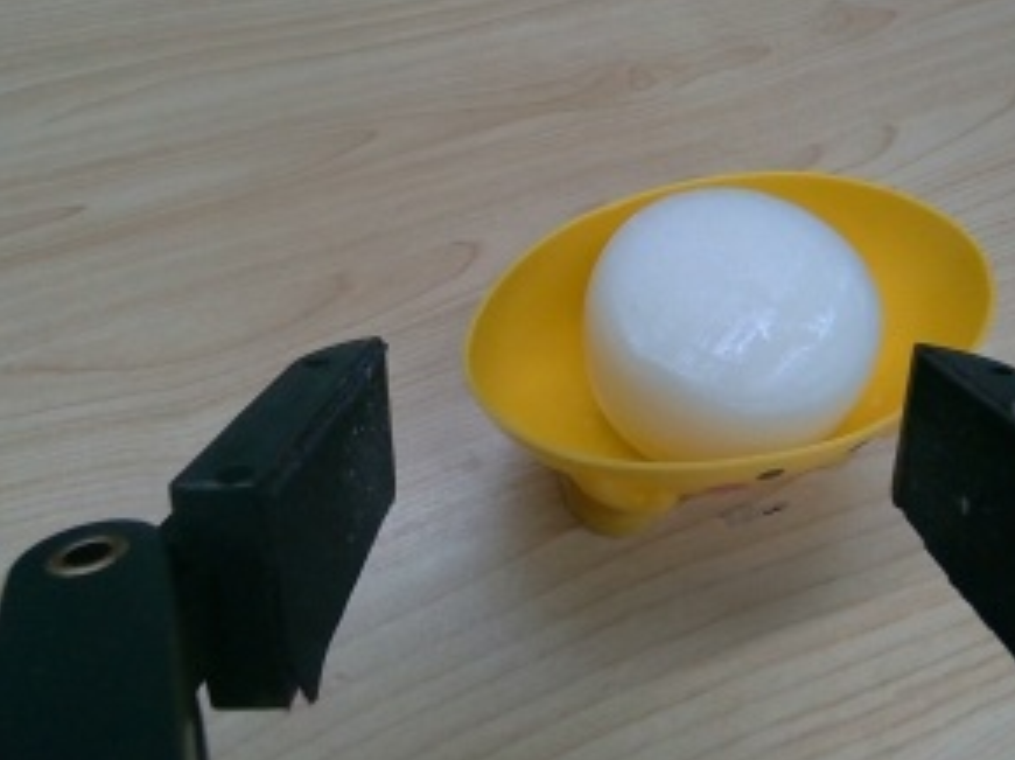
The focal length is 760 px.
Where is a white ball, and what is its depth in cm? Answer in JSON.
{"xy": [733, 299], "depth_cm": 16.0}
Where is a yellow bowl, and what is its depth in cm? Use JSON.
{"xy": [922, 253], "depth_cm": 19.3}
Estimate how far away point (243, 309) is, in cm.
23.1
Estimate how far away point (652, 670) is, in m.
0.181
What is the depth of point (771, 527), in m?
0.202
